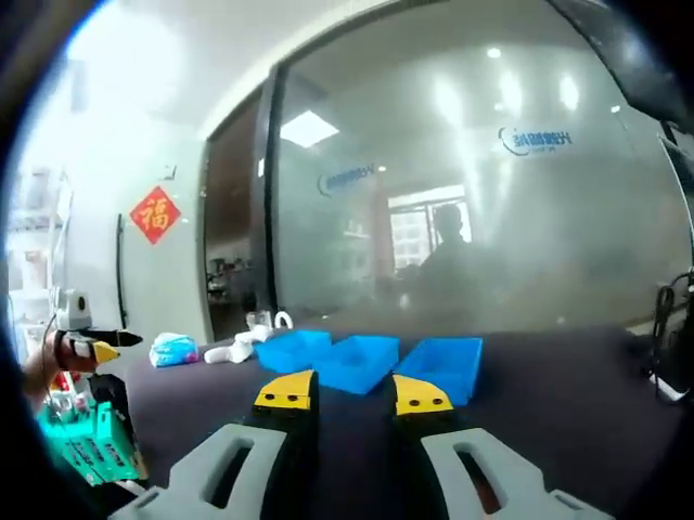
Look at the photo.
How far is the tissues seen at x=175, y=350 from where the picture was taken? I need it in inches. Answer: Around 16.5 inches.
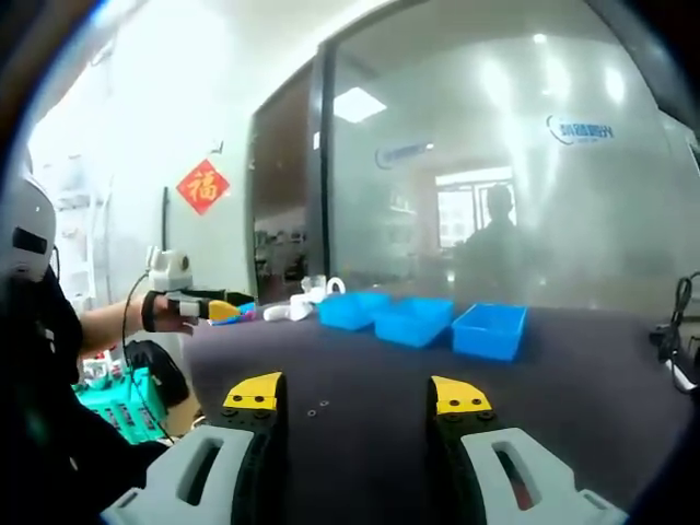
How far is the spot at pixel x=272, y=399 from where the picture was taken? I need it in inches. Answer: Around 3.1 inches.
